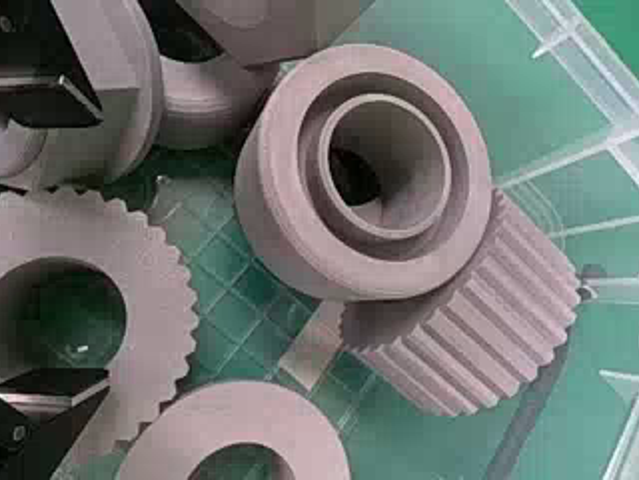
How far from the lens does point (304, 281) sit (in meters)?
0.169

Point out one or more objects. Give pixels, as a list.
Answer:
- toothed ring [154, 301]

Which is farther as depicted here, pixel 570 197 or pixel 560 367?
pixel 570 197

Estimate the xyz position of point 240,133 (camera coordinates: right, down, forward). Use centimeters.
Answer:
(-4.5, -6.1, 24.6)

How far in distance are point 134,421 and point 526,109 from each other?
205 millimetres

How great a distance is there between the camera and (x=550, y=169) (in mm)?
205

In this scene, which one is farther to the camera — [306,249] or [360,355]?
[360,355]

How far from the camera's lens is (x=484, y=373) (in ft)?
0.559

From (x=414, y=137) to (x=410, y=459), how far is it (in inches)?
5.69

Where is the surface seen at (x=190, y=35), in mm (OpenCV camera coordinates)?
(-69, -109, 228)

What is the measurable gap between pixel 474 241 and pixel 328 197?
0.062m

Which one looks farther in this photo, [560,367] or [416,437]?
[416,437]

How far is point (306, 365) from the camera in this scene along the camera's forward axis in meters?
0.242

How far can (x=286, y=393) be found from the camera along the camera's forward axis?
0.184 meters

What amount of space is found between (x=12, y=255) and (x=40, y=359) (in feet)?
0.227

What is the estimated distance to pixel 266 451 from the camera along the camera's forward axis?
0.213 meters

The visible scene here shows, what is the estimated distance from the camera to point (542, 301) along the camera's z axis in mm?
175

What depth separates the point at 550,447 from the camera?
0.498 ft
